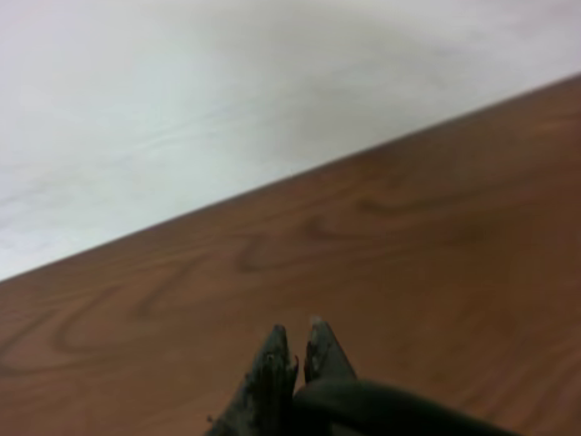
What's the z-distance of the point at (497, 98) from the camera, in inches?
around 20.6 inches
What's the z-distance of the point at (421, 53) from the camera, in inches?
around 16.2 inches
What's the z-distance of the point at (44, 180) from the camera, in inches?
around 15.9 inches
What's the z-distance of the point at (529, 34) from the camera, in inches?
around 17.1 inches
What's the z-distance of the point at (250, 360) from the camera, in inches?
around 17.6 inches
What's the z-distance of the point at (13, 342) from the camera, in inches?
around 19.7 inches
